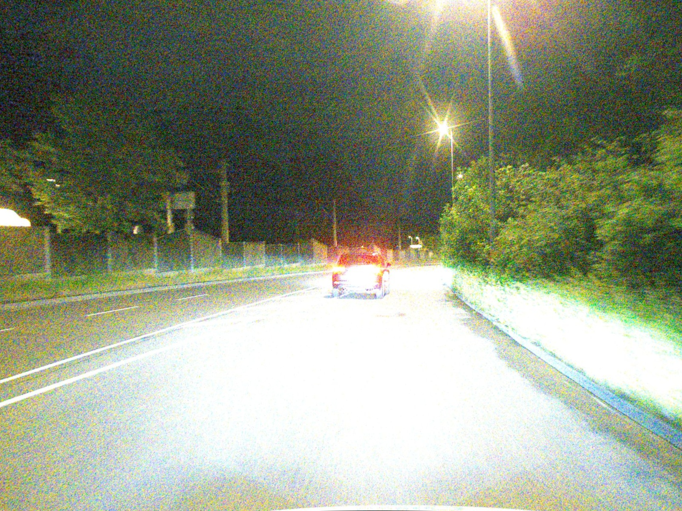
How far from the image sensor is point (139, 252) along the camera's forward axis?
3037 centimetres

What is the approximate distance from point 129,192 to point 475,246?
1346 cm

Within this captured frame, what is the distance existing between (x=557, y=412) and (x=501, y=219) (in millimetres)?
14421

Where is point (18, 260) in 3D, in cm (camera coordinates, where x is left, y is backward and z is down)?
(1032, -2264, 16)

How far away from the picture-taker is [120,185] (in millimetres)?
26723

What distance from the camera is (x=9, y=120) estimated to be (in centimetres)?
7108

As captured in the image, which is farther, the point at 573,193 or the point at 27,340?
the point at 573,193

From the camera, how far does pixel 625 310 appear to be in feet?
26.3

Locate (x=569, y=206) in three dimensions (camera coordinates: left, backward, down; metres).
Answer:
(-5.42, -16.06, -1.11)

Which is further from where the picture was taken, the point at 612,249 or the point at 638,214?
the point at 612,249

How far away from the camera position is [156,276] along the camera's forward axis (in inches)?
1252

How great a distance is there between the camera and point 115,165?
26.7m

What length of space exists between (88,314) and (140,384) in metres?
11.0

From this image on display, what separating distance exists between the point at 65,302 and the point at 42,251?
2.89m

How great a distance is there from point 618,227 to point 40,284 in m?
18.1

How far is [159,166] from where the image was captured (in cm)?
2839

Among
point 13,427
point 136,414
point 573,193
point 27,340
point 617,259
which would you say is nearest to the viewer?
point 13,427

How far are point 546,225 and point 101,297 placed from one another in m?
15.9

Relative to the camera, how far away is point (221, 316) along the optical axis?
17.3 metres

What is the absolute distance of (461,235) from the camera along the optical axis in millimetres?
28123

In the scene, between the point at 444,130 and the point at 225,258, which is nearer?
the point at 225,258

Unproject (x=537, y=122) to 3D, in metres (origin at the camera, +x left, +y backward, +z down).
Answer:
(-15.58, -53.71, -10.00)

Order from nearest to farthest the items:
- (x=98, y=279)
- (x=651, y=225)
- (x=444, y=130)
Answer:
(x=651, y=225)
(x=98, y=279)
(x=444, y=130)
